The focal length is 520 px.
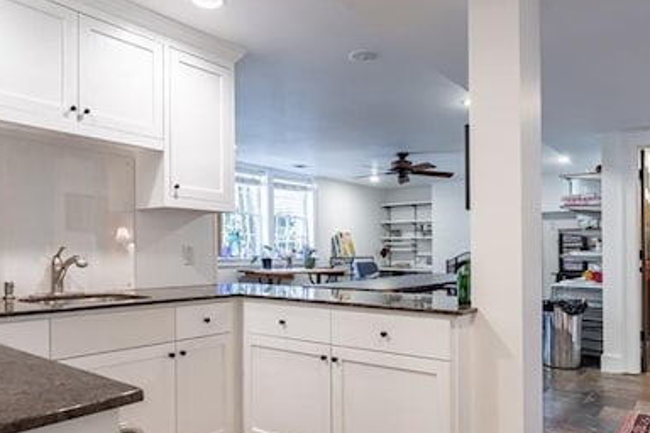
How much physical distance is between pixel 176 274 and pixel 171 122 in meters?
0.94

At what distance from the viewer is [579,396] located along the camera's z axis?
388 centimetres

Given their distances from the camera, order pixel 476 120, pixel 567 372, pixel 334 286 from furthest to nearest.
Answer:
1. pixel 567 372
2. pixel 334 286
3. pixel 476 120

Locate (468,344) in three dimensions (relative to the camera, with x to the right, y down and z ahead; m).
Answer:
(0.58, 0.53, 2.07)

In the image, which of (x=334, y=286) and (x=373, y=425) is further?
(x=334, y=286)

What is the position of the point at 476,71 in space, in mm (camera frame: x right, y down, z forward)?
(620, -584, 2173)

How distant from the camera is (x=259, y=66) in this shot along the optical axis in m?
3.63

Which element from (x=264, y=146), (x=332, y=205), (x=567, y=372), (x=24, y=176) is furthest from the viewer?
(x=332, y=205)

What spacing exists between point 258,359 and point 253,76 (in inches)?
83.8

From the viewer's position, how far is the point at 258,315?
2.68 metres

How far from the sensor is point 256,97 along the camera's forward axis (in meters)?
4.39

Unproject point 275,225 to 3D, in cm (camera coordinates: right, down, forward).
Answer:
(-78, 17, 813)

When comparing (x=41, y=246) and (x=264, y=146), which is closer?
(x=41, y=246)

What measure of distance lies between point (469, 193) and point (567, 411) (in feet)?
7.36

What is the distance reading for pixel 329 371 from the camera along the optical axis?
2.36m

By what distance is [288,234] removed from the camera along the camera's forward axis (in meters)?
8.44

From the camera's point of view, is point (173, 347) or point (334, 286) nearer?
point (173, 347)

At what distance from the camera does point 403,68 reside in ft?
12.3

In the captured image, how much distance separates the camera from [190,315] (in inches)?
101

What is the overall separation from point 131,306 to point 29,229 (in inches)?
29.6

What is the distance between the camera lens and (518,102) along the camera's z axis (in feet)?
6.77

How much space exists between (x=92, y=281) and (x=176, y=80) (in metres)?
1.20

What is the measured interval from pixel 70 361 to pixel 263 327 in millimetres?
919
